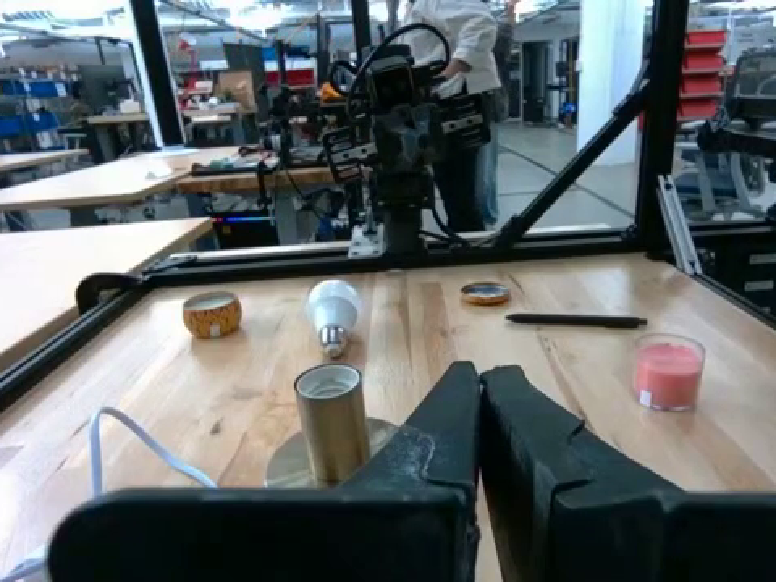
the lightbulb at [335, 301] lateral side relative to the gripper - left
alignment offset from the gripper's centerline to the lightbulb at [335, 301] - 0.11 meters left, then 0.13 meters down
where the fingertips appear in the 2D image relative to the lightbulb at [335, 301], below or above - below
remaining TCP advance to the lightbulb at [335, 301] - 0.40 meters
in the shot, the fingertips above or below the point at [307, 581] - above
